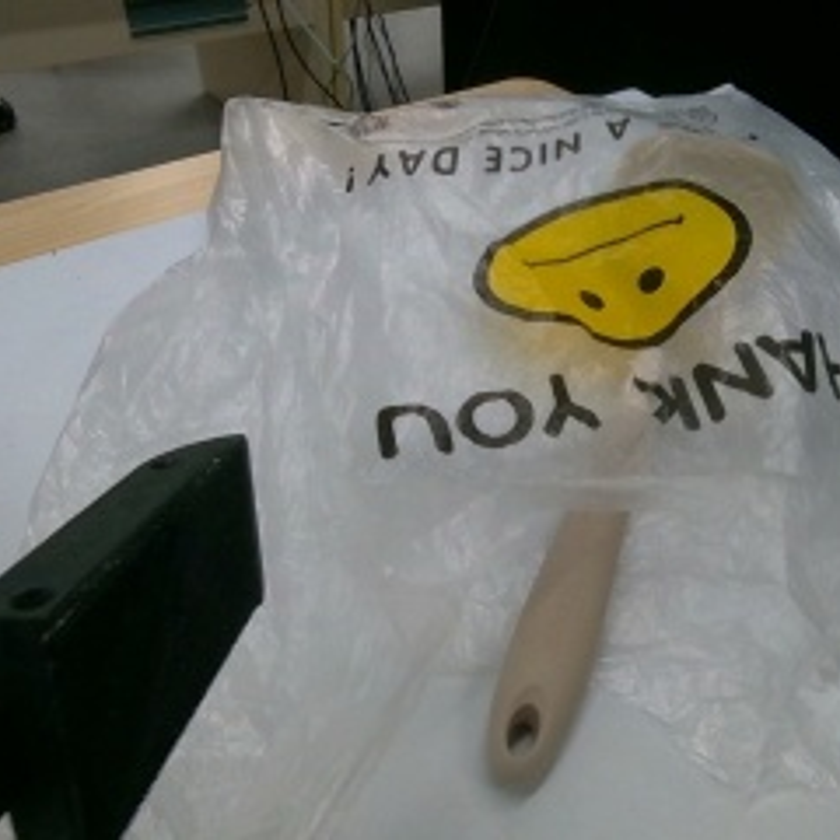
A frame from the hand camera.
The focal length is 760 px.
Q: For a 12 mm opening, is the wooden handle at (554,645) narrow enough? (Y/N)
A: N
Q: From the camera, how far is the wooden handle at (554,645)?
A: About 21.2 cm
